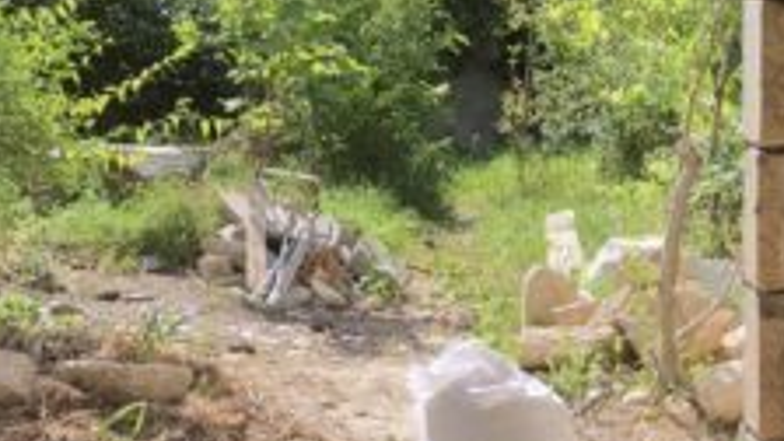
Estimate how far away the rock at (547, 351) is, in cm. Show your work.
Opposite edges: (516, 345), (579, 345)
Actual size ≈ 29.3 cm
Size in pixels = 579 - 516 = 63 px
Focal length ≈ 1690 px
Depth = focal length * actual size / size in pixels = 1690 * 29.3 / 63 = 786.0 cm
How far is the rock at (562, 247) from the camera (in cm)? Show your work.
Opposite edges: (560, 210), (567, 276)
Actual size ≈ 37.3 cm
Size in pixels = sqrt((567 - 560)^2 + (276 - 210)^2) = 66 px
Depth = focal length * actual size / size in pixels = 1690 * 37.3 / 66 = 955.1 cm
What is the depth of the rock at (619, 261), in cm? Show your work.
Opposite edges: (586, 269), (662, 240)
Actual size ≈ 40.0 cm
Size in pixels = sqrt((662 - 586)^2 + (269 - 240)^2) = 81 px
Depth = focal length * actual size / size in pixels = 1690 * 40.0 / 81 = 834.6 cm
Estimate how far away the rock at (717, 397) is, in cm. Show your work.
Opposite edges: (720, 362), (720, 426)
Actual size ≈ 25.5 cm
Size in pixels = 426 - 362 = 64 px
Depth = focal length * actual size / size in pixels = 1690 * 25.5 / 64 = 673.4 cm
